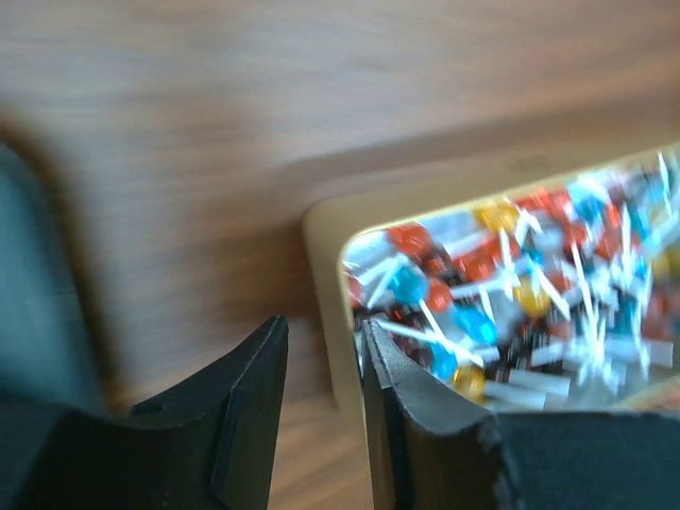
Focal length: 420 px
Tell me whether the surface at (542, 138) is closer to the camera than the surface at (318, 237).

Nope.

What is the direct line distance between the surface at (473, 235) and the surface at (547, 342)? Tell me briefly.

The estimated distance from the surface at (547, 342) to the surface at (473, 235) is 7.7cm.

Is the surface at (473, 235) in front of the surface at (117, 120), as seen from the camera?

Nope.

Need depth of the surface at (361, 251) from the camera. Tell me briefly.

In camera coordinates, the surface at (361, 251) has a depth of 16.8cm.

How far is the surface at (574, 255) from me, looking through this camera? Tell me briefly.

In this image, the depth of the surface at (574, 255) is roughly 20.4cm.

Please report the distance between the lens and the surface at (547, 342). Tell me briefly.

The distance from the camera to the surface at (547, 342) is 21.2cm.

